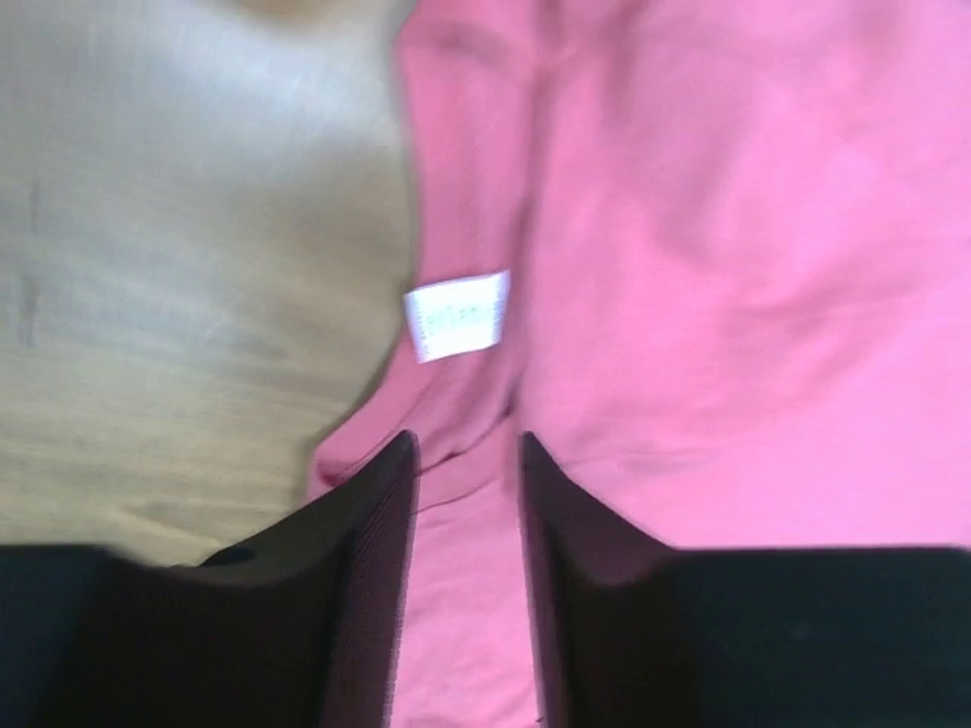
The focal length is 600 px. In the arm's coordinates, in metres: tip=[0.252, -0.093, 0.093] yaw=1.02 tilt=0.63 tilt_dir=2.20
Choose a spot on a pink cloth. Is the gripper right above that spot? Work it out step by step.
Pink cloth: pixel (719, 190)
Spot straight below the gripper: (421, 367)
Error right in the picture ≈ 0.108 m
Error up in the picture ≈ 0.061 m
Picture right, in the arm's axes = (cos(yaw), sin(yaw)) = (cos(1.02), sin(1.02)) = (0.523, 0.852)
Picture up, in the arm's axes = (-sin(yaw), cos(yaw)) = (-0.852, 0.523)
Move = error right × picture right + error up × picture up = 0.108 × (0.523, 0.852) + 0.061 × (-0.852, 0.523) = (0.005, 0.124) m
New position = tip + move = (0.252, -0.093) + (0.005, 0.124) = (0.257, 0.031) m
Length of the move = √(0.005² + 0.124²) = 0.124 m
Lined up (within 0.02 m)? 0.124 ≥ 0.02, so no
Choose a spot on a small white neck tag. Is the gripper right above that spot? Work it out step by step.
Small white neck tag: pixel (452, 314)
Spot straight below the gripper: (421, 367)
Error right in the picture ≈ 0.010 m
Error up in the picture ≈ 0.019 m
Picture right, in the arm's axes = (cos(yaw), sin(yaw)) = (cos(1.02), sin(1.02)) = (0.523, 0.852)
Picture up, in the arm's axes = (-sin(yaw), cos(yaw)) = (-0.852, 0.523)
Move = error right × picture right + error up × picture up = 0.010 × (0.523, 0.852) + 0.019 × (-0.852, 0.523) = (-0.011, 0.018) m
New position = tip + move = (0.252, -0.093) + (-0.011, 0.018) = (0.241, -0.075) m
Length of the move = √((-0.011)² + 0.018²) = 0.021 m
Lined up (within 0.02 m)? 0.021 ≥ 0.02, so no
